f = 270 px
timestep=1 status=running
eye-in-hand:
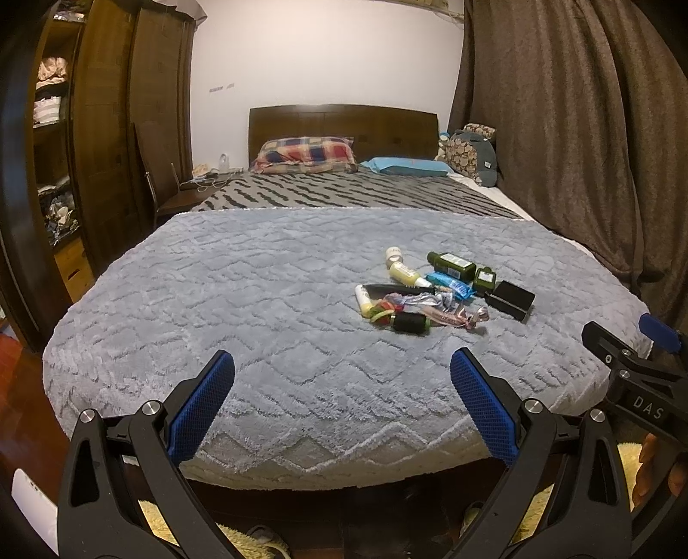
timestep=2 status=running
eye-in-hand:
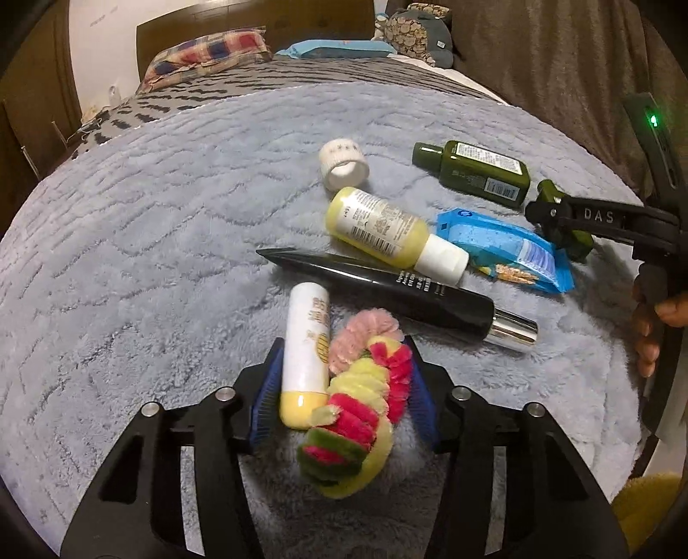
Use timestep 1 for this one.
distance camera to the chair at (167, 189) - 4 ft
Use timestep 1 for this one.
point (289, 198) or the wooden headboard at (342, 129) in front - point (289, 198)
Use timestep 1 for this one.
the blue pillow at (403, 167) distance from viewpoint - 5 ft
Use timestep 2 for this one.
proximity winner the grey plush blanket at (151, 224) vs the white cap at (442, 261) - the white cap
